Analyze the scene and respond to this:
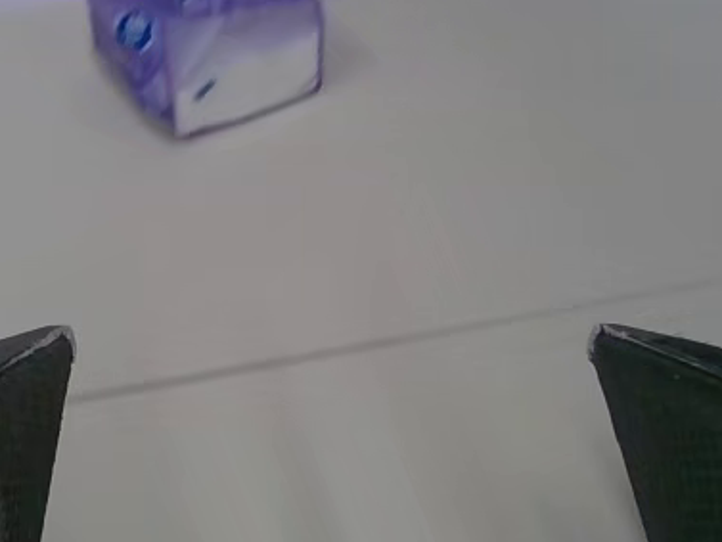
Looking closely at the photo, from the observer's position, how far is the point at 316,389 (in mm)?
292

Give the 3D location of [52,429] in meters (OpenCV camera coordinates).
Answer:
(-0.038, 0.020, 0.089)

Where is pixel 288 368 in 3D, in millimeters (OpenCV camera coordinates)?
(-30, 39, 303)

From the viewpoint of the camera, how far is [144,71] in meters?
0.434

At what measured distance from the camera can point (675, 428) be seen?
0.284 feet

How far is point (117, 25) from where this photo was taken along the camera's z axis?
436 millimetres

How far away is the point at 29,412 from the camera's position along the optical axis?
79mm

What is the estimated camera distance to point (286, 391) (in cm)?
29.2

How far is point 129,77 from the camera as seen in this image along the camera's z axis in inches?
17.66

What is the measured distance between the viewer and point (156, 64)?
1.394ft

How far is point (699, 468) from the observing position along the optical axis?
0.082 metres

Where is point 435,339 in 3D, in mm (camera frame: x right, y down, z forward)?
(30, 28, 313)
